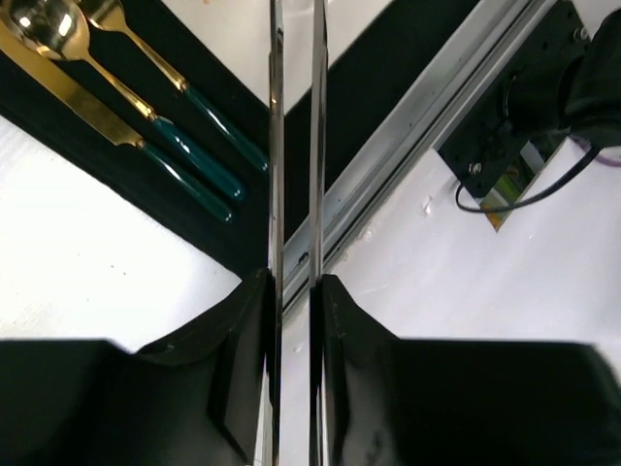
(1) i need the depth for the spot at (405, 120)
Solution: 33.2 cm
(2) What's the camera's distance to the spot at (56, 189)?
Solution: 25.5 cm
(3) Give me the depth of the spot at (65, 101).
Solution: 24.0 cm
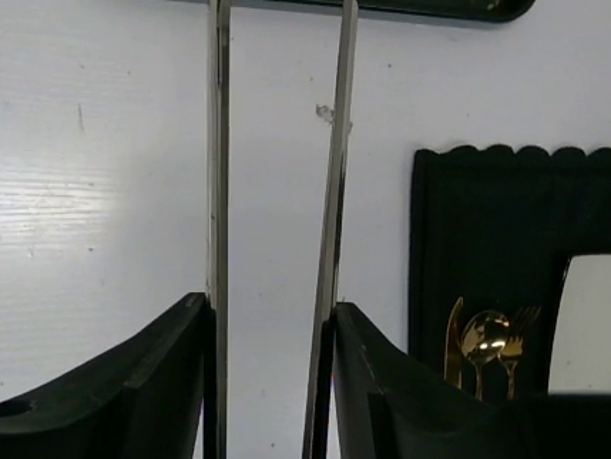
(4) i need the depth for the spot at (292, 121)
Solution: 40.2 cm
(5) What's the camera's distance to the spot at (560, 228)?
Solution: 46.2 cm
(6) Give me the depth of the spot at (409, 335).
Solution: 43.2 cm
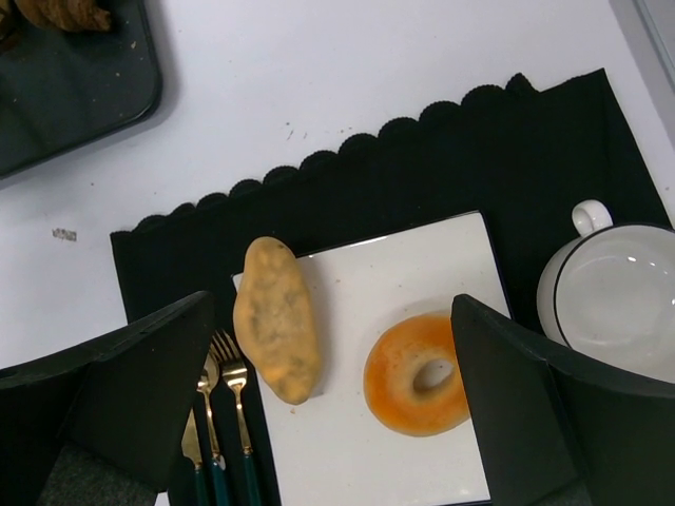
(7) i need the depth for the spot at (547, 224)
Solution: 32.2 cm
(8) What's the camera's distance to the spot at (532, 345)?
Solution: 9.5 cm
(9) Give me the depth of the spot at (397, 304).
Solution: 33.4 cm
